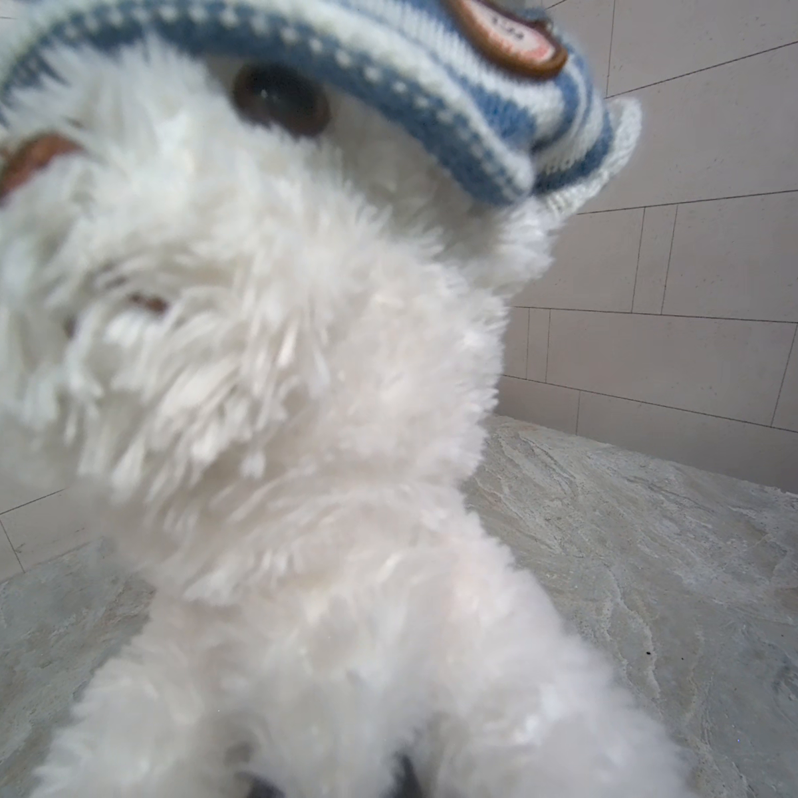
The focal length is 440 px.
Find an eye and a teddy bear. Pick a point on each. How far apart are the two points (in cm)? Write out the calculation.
Eye: pixel (277, 98), depth ≈ 6.4 cm
Teddy bear: pixel (290, 184), depth ≈ 6.2 cm
Difference across the image ≈ 1.3 cm
Depth difference = 6.4 − 6.2 = 0.2 cm
Total distance = √(difference across the image² + depth difference²) = √(1.3² + 0.2²) = 1.3 cm
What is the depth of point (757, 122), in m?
0.496
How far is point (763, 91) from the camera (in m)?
0.485
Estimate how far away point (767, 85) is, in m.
0.482
